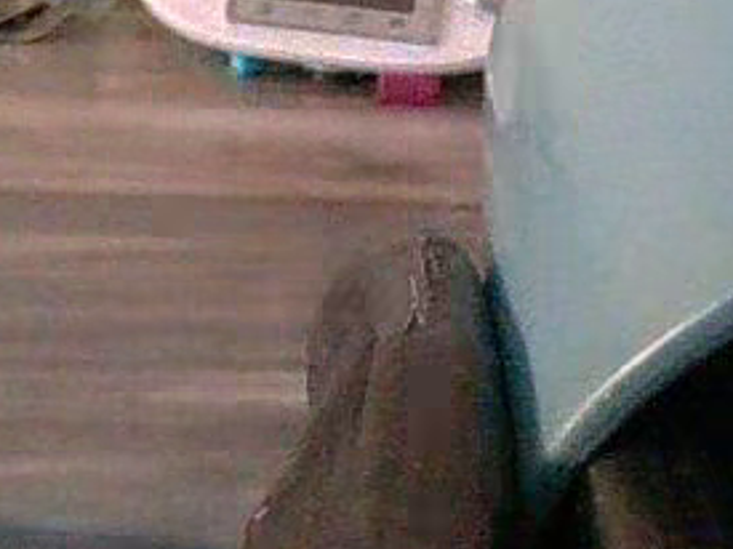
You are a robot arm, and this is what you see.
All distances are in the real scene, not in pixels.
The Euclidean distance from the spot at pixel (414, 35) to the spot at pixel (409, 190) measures 15.2 cm.
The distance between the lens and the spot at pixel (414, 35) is 60.2 cm.
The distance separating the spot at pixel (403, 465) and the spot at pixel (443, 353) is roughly 1.0 cm.
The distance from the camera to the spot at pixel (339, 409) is 6.2 cm.
